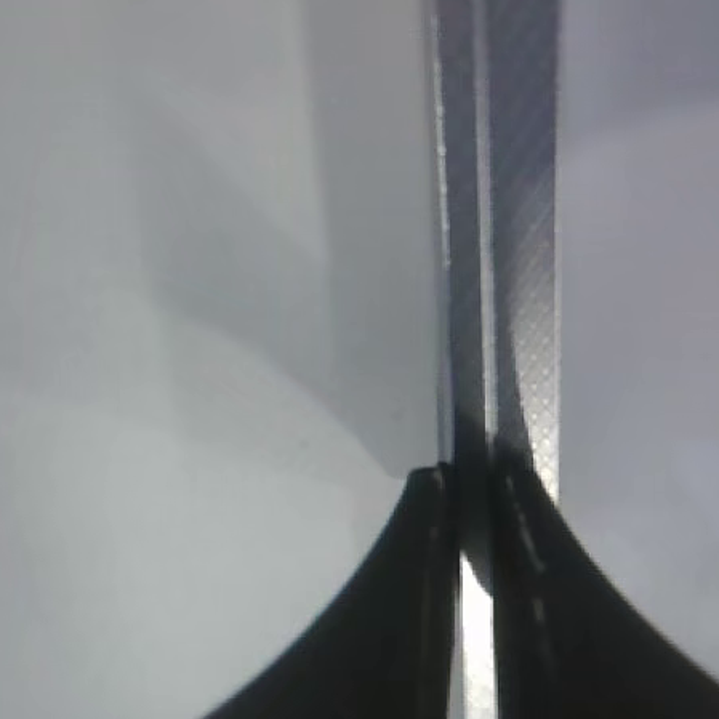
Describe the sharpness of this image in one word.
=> Blurry
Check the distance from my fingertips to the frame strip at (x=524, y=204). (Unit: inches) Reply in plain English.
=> From the fingertips, the distance to the frame strip at (x=524, y=204) comes to 2.1 inches.
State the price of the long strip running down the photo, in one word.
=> Unknown
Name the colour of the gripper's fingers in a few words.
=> Black or very dark grey
